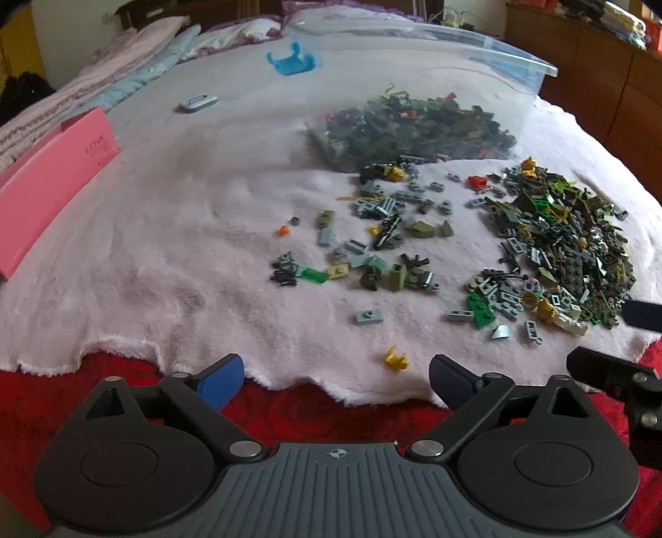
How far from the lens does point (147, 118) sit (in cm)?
49.8

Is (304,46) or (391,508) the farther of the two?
(304,46)

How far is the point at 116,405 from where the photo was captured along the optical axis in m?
0.074

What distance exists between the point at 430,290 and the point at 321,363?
8.9 cm

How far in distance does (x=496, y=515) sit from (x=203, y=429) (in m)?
0.067

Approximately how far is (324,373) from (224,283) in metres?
0.097

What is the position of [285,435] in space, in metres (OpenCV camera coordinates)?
(-0.028, 0.080, 0.148)

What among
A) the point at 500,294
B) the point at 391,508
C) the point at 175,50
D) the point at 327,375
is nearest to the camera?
the point at 391,508

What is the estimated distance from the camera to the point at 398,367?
16.9 centimetres

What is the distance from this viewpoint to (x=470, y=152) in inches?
11.88

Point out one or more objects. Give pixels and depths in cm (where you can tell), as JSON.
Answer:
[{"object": "thinner scatter", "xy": [372, 248], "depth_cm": 23.0}, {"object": "small flat tin", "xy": [198, 102], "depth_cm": 47.1}, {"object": "pink fluffy blanket", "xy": [165, 257], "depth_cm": 22.9}, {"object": "red cover", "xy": [289, 418], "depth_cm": 15.4}, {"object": "small yellow brick", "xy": [396, 359], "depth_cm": 17.1}, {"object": "pink box", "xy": [54, 186]}]

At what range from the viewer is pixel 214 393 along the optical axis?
10.9 centimetres

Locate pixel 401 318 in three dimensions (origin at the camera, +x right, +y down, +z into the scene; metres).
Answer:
(0.039, 0.022, 0.193)

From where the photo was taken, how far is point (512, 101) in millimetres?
250

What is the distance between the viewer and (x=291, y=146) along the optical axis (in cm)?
33.2

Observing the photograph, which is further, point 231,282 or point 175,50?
point 175,50

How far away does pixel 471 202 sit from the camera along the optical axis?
0.255 meters
